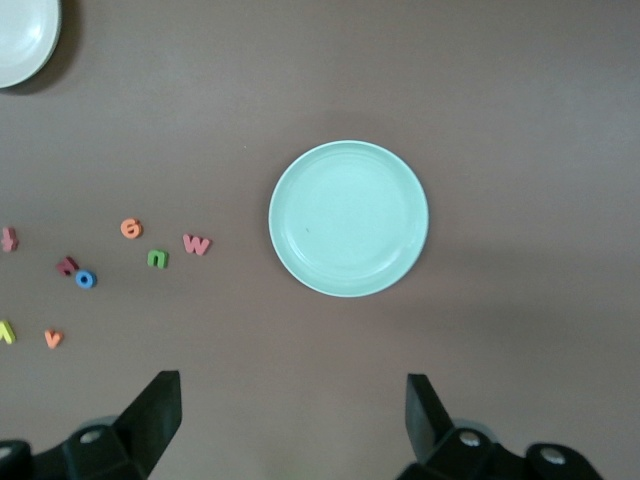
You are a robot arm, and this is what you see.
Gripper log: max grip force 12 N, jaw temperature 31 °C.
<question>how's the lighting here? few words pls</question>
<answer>Soft and fairly even, slightly dim</answer>
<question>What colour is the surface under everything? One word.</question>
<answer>Grey</answer>
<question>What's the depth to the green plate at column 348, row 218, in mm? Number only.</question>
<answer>507</answer>
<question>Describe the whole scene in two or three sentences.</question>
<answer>A mint-green plate sits on a plain grey-brown surface, with part of a white plate in the top-left corner. Small colourful letter-shaped pieces are scattered on the left side. Two black gripper fingers reach in from the bottom edge.</answer>
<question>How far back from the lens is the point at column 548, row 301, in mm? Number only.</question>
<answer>518</answer>
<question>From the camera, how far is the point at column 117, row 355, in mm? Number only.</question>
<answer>577</answer>
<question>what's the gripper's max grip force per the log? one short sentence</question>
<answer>The gripper's max grip force is 12 N.</answer>
